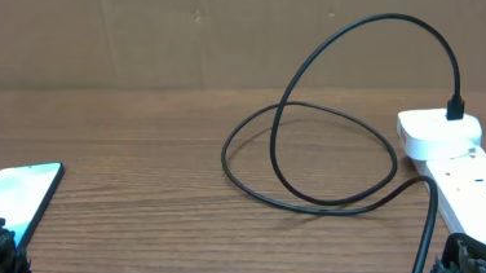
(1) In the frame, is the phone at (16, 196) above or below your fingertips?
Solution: above
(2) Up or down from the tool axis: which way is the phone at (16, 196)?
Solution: down
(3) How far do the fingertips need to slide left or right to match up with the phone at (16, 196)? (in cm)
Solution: left 22.7 cm
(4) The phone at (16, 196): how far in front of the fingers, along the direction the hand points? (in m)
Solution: 0.272 m
